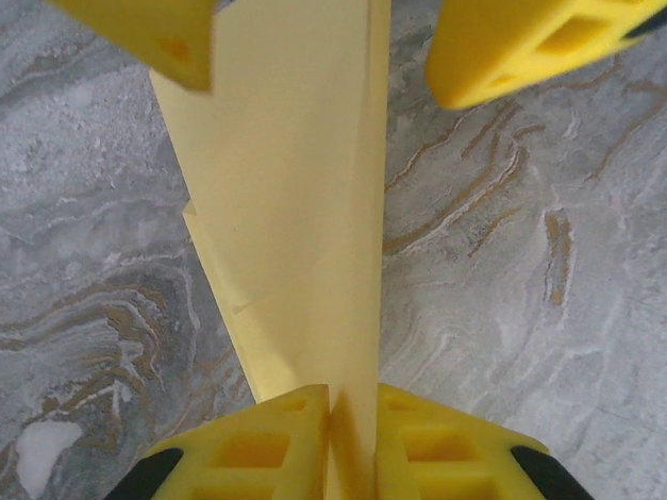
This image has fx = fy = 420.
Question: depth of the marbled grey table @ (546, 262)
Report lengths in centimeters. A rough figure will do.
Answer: 10 cm.

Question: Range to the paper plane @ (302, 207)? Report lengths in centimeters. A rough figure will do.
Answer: 12 cm.

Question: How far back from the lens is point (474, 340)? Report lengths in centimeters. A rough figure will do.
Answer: 10 cm.

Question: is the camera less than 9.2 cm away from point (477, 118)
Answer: Nope.

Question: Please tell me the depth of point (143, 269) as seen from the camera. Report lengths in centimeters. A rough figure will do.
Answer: 13 cm.

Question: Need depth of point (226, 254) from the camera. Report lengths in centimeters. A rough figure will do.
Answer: 12 cm.

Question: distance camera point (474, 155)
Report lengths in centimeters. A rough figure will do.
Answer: 11 cm.

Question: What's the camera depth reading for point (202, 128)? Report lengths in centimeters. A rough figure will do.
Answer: 14 cm.

